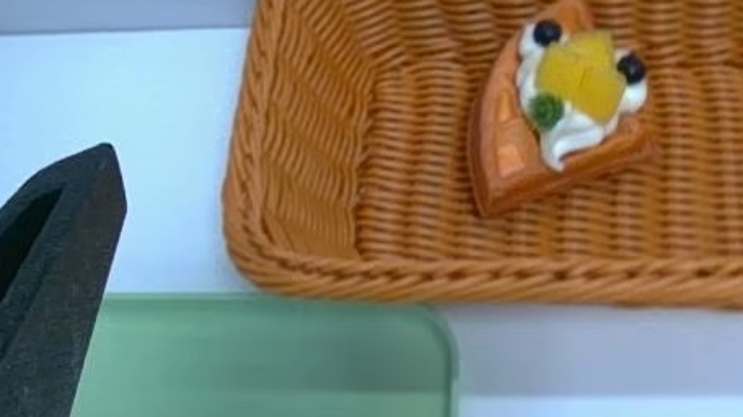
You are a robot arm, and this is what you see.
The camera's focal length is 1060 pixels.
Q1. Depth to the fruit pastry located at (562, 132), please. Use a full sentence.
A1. Looking through the camera, the fruit pastry located at (562, 132) is about 44.8 centimetres away.

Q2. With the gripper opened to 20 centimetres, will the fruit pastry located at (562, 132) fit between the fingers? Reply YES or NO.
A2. YES

